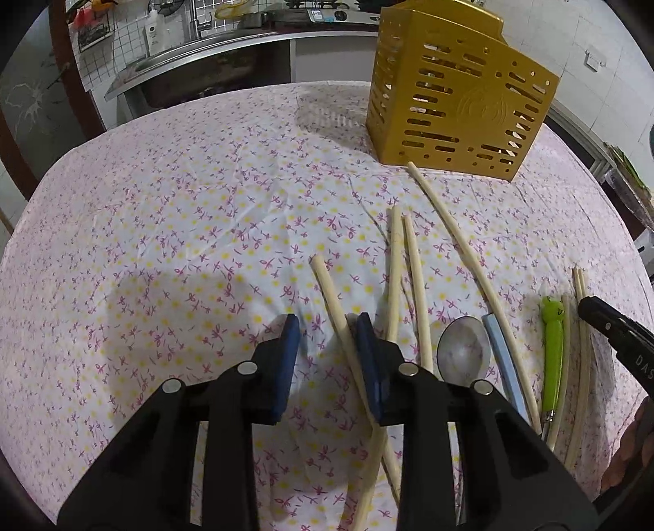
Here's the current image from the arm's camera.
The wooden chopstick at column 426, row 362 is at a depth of 0.112 m.
